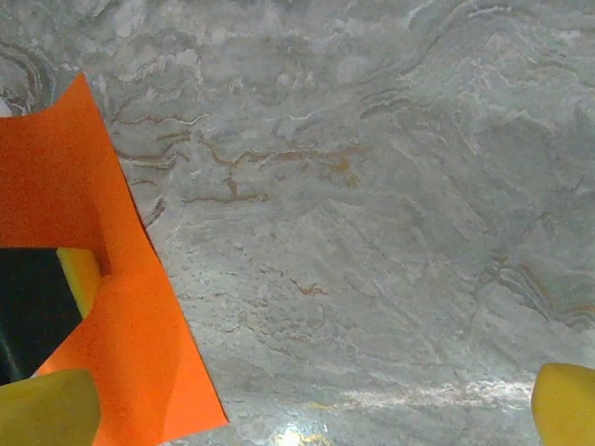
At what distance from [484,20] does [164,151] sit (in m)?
0.142

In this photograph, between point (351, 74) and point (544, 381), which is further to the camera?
point (351, 74)

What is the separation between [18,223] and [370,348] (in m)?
0.225

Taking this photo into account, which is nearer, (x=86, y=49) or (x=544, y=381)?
(x=544, y=381)

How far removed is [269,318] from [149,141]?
0.100m

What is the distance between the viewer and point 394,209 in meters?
0.148

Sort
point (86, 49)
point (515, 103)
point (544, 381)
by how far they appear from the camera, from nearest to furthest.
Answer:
1. point (544, 381)
2. point (515, 103)
3. point (86, 49)

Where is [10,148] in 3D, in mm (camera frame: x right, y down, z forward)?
(-171, -45, 270)

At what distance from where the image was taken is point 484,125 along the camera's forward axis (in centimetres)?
12.9

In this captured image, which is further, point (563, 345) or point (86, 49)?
point (86, 49)

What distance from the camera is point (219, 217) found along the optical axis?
192 mm

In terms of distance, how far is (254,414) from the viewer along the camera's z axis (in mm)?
196

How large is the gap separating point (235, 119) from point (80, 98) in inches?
4.19

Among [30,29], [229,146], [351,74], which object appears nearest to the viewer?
[351,74]

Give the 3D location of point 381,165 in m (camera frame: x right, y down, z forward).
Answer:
(0.028, -0.019, 0.148)

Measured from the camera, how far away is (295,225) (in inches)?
6.72

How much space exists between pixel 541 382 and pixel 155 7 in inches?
7.93

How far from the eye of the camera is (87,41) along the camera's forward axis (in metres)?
0.226

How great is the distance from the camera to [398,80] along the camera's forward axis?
14.1cm

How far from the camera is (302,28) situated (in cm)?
15.8

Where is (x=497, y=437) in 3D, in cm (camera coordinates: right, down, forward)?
(6.3, 6.8, 13.9)

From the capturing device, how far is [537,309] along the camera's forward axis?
128 millimetres

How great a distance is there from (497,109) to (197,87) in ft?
0.395
